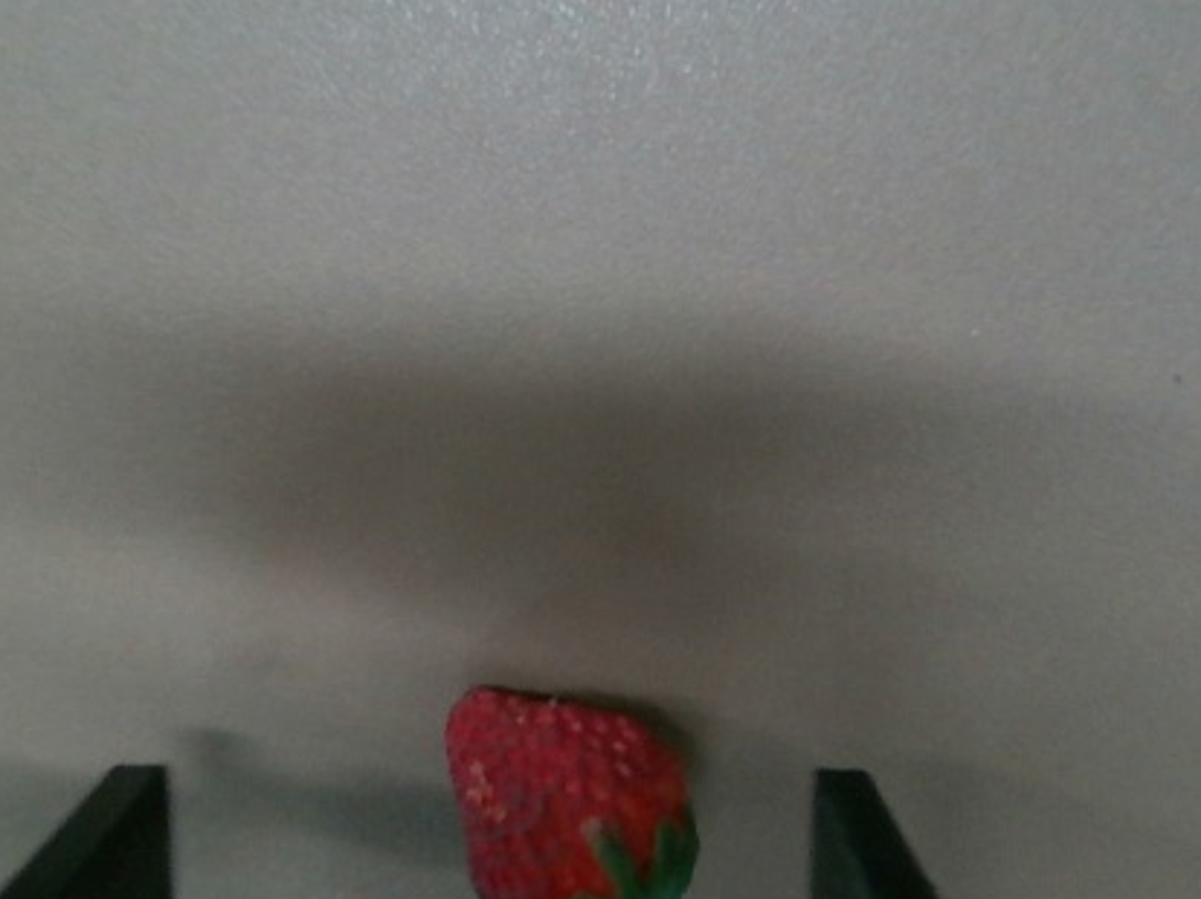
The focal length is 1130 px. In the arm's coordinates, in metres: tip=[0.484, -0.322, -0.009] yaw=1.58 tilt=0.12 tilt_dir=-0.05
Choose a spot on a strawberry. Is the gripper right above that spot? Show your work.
Strawberry: at (570, 787)
Going straight down, the gripper lands at: (492, 797)
Gap right in the image ≈ 0.011 m
Gap up in the image ≈ 0.014 m
Image right, in the arm's axes = (cos(yaw), sin(yaw)) = (cos(1.58), sin(1.58)) = (-0.009, 1.000)
Image up, in the arm's axes = (-sin(yaw), cos(yaw)) = (-1.000, -0.009)
Move = gap right × image right + gap up × image up = 0.011 × (-0.009, 1.000) + 0.014 × (-1.000, -0.009) = (-0.014, 0.011) m
Goal = tip + move = (0.484, -0.322) + (-0.014, 0.011) = (0.470, -0.311) m
Distance to move = √((-0.014)² + 0.011²) = 0.018 m
Lined up (within 0.02 m)? 0.018 < 0.02, so yes
